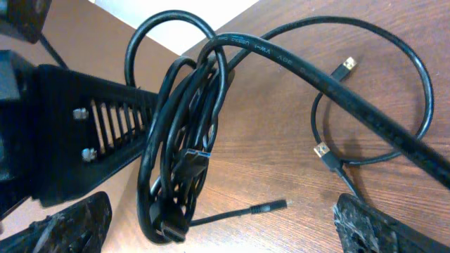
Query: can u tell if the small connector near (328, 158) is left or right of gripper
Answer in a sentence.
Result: For alignment with the small connector near (328, 158), the direction of travel is right.
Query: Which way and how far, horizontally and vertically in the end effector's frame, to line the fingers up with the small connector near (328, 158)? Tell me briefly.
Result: Move 11.4 centimetres right and 6.4 centimetres down.
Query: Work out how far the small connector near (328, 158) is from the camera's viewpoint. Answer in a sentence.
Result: The distance from the camera to the small connector near (328, 158) is 24.7 centimetres.
